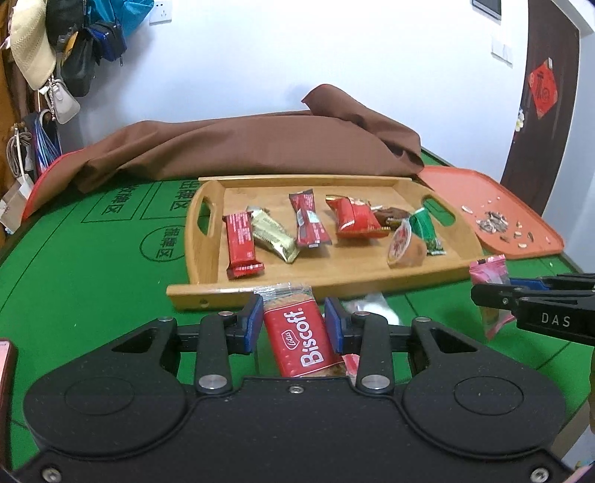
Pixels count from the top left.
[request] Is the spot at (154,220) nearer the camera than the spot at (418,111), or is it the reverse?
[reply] the spot at (154,220)
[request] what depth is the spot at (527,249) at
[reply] 35.6 cm
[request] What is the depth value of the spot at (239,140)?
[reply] 49.6 cm
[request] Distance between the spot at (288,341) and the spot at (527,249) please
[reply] 45.8 cm
